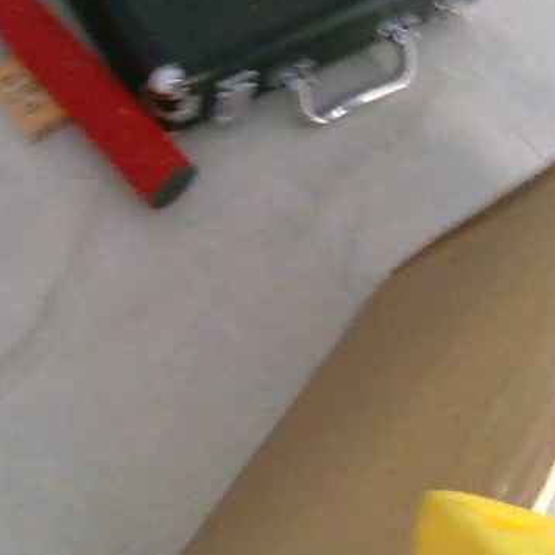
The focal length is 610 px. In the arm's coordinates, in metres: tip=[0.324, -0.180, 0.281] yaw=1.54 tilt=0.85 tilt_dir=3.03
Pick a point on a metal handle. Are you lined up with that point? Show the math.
Metal handle: pixel (296, 77)
Spot straight below the gripper: (145, 537)
Offset right in the image ~ 0.094 m
Offset up in the image ~ 0.289 m
Image right, in the arm's axes = (cos(yaw), sin(yaw)) = (cos(1.54), sin(1.54)) = (0.031, 1.000)
Image up, in the arm's axes = (-sin(yaw), cos(yaw)) = (-1.000, 0.031)
Move = offset right * image right + offset up * image up = 0.094 * (0.031, 1.000) + 0.289 * (-1.000, 0.031) = (-0.286, 0.103) m
Target = tip + move = (0.324, -0.180) + (-0.286, 0.103) = (0.038, -0.077) m
Distance to move = sqrt((-0.286)**2 + 0.103**2) = 0.304 m
Lined up (within 0.02 m)? 0.304 >= 0.02, so no
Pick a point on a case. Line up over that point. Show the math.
Case: pixel (209, 11)
Spot straight below the gripper: (145, 537)
Offset right in the image ~ 0.031 m
Offset up in the image ~ 0.304 m
Image right, in the arm's axes = (cos(yaw), sin(yaw)) = (cos(1.54), sin(1.54)) = (0.031, 1.000)
Image up, in the arm's axes = (-sin(yaw), cos(yaw)) = (-1.000, 0.031)
Move = offset right * image right + offset up * image up = 0.031 * (0.031, 1.000) + 0.304 * (-1.000, 0.031) = (-0.303, 0.040) m
Target = tip + move = (0.324, -0.180) + (-0.303, 0.040) = (0.021, -0.140) m
Distance to move = sqrt((-0.303)**2 + 0.040**2) = 0.306 m
Lined up before the move (within 0.02 m)? 0.306 >= 0.02, so no
